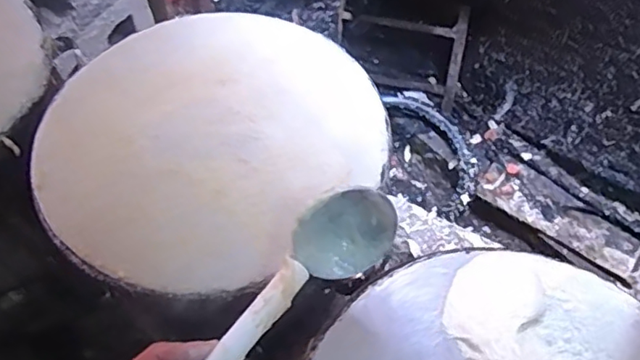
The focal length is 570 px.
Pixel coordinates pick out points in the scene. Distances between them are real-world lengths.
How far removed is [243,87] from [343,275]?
27.0cm

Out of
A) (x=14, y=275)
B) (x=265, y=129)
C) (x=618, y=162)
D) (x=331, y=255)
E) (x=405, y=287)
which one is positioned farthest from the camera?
(x=618, y=162)

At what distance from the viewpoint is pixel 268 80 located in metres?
0.66

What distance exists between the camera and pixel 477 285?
0.54 metres

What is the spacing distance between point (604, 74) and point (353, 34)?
705mm

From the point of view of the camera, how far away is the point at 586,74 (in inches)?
53.73

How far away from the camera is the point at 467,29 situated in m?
1.56

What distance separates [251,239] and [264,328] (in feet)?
0.47

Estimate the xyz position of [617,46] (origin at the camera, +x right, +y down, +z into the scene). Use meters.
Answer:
(0.635, -0.286, 1.259)

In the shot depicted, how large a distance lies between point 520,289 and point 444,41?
1.21 metres

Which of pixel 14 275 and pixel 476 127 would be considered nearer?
pixel 14 275

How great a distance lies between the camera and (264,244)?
0.55 metres

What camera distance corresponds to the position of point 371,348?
0.51 metres

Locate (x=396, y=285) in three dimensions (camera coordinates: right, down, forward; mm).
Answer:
(71, 100, 541)

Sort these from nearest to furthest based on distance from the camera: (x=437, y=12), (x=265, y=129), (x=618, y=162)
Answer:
(x=265, y=129), (x=618, y=162), (x=437, y=12)

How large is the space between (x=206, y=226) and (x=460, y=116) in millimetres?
1243

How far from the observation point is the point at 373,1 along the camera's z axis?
5.194 feet

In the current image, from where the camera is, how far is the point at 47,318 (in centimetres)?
97.0

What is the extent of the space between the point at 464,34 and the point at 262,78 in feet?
3.48

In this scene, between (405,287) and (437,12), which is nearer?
(405,287)

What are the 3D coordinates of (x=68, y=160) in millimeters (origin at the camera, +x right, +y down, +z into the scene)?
(-269, -21, 596)

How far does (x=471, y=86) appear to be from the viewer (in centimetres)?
163.1

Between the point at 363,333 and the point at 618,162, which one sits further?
the point at 618,162
